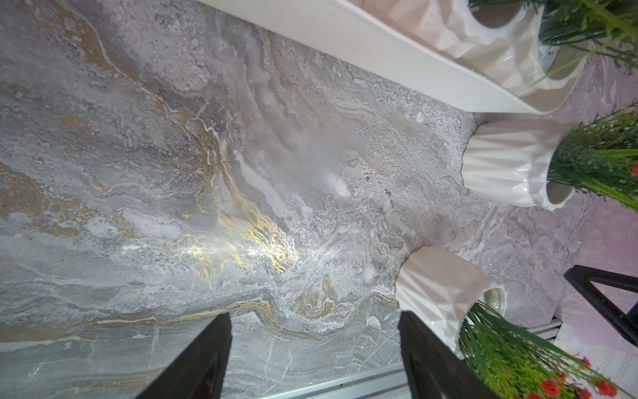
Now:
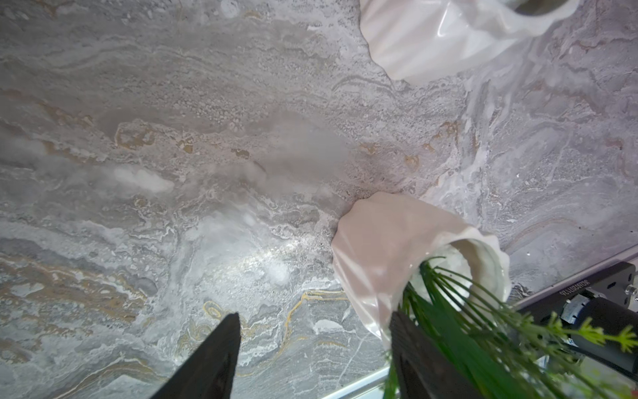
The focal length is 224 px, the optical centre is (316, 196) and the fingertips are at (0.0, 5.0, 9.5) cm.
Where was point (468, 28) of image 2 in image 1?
[527, 193]
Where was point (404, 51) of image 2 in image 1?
[489, 182]
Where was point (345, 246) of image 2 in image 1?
[422, 271]
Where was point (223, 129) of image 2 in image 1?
[387, 175]
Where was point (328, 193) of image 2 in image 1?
[412, 234]
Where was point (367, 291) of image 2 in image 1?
[445, 301]
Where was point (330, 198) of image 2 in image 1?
[412, 238]
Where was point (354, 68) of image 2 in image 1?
[452, 173]
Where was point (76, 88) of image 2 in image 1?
[339, 121]
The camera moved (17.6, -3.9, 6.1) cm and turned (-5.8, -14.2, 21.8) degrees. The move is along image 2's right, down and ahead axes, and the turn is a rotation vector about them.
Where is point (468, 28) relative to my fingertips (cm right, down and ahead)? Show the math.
In image 1: (527, 193)
Lens distortion: small
Without the rotation = (527, 193) rotated by (5.8, 14.2, -21.8) degrees = (646, 44)
Parallax in x = 646 − 468 = 178 px
Pixels from centre = 646 − 316 = 330 px
Depth = (focal length × move right − pixels from centre × move ahead) ÷ parallax = (224 × 17.6 − 330 × 6.1) ÷ 178 = (3942.4 − 2013) ÷ 178 = 1929.4 ÷ 178 = 10.8 cm
Right of the camera ≈ 7.3 cm
Down from the camera ≈ -7.6 cm
From the fingertips = (right, down, depth) − fingertips = (7.3, -7.6, 10.8) − (0.0, 5.0, 9.5) = (7.3, -12.6, 1.3) cm
Between the fingers? no
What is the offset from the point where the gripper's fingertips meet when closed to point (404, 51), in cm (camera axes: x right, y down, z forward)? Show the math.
In image 1: (489, 182)
Lens distortion: small
Without the rotation = (489, 182) rotated by (5.8, 14.2, -21.8) degrees = (578, 56)
Parallax in x = 578 − 404 = 174 px
Pixels from centre = 578 − 316 = 262 px
Depth = (focal length × move right − pixels from centre × move ahead) ÷ parallax = (224 × 17.6 − 262 × 6.1) ÷ 174 = (3942.4 − 1598.2) ÷ 174 = 2344.2 ÷ 174 = 13.5 cm
Right of the camera ≈ 5.3 cm
Down from the camera ≈ -8.2 cm
From the fingertips = (right, down, depth) − fingertips = (5.3, -8.2, 13.5) − (0.0, 5.0, 9.5) = (5.3, -13.2, 4.0) cm
Between the fingers? no
